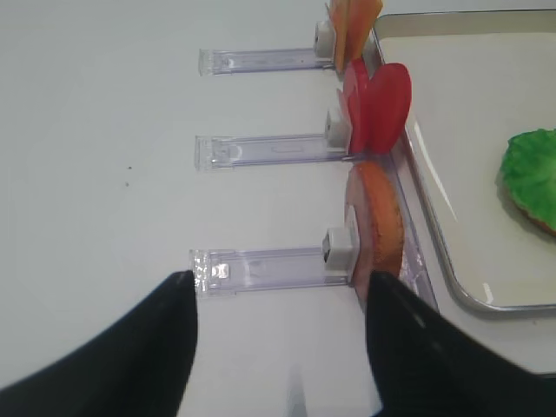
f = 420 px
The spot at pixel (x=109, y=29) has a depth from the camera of 53.2 cm.
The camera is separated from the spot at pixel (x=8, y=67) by 49.0 cm.
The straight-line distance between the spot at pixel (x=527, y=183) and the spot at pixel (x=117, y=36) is 47.4 cm.
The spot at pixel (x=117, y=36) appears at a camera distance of 52.4 cm.
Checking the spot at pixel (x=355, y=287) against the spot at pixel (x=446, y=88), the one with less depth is the spot at pixel (x=355, y=287).
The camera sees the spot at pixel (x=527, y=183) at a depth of 36.4 cm.
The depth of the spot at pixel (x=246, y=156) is 40.9 cm.
